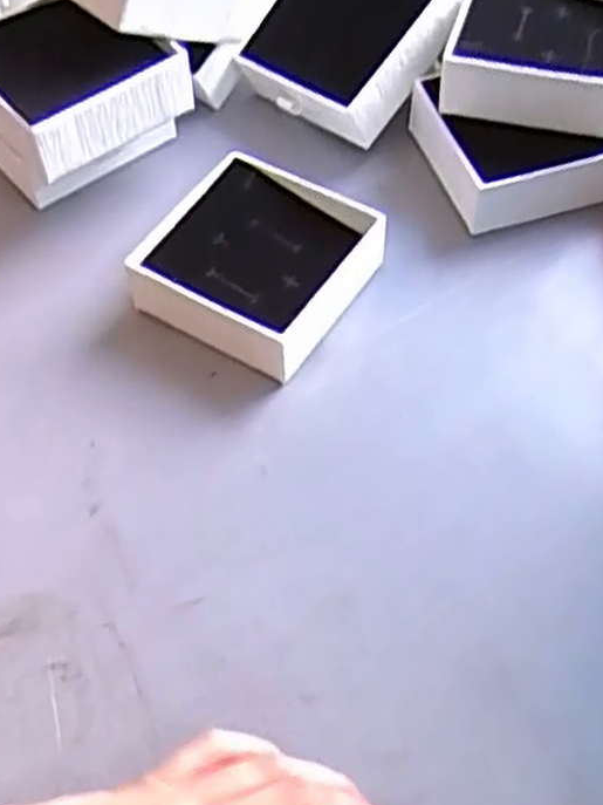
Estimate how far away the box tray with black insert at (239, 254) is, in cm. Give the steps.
Edge pixels: (169, 213), (348, 308)
Physical span ~ 9.6 cm
Span in the image = sqrt((348 - 169)**2 + (308 - 213)**2) = 203 px
Focal length ~ 930 px
Distance = focal length * physical span / span in the image = 930 * 9.6 / 203 = 44.0 cm
